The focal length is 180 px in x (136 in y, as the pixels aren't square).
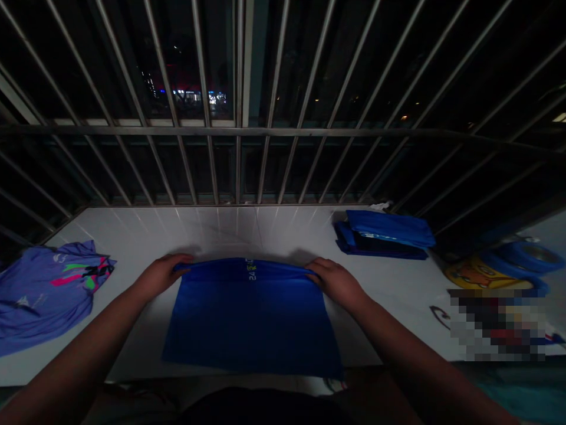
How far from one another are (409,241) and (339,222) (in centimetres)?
22.3

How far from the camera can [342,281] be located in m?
0.463

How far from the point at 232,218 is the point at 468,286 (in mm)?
880

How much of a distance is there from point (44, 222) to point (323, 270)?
989 mm

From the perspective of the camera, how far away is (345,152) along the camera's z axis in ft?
2.472

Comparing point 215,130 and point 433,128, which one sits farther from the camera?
point 433,128

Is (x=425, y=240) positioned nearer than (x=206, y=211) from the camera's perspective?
Yes

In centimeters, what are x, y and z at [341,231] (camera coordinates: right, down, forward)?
(21.0, 9.6, 77.5)

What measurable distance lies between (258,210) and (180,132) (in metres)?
0.569

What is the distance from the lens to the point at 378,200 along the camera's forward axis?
3.451ft

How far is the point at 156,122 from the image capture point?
521mm

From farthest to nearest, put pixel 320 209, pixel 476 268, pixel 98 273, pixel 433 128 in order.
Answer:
pixel 320 209
pixel 433 128
pixel 476 268
pixel 98 273

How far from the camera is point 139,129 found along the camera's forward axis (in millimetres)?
475

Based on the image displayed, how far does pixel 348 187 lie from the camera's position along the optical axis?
922 millimetres

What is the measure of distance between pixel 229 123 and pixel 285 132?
0.630ft

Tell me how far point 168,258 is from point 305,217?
2.415 ft

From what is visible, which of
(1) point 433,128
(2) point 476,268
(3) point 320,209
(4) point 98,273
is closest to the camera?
(4) point 98,273

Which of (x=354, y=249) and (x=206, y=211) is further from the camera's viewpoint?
(x=206, y=211)

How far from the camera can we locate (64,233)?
603mm

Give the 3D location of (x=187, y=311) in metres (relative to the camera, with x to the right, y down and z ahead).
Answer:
(-0.241, 0.331, 0.434)

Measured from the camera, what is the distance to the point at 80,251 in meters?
0.497

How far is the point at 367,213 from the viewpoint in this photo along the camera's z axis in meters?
0.763

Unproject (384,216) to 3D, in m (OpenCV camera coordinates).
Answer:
(0.356, 0.015, 0.774)
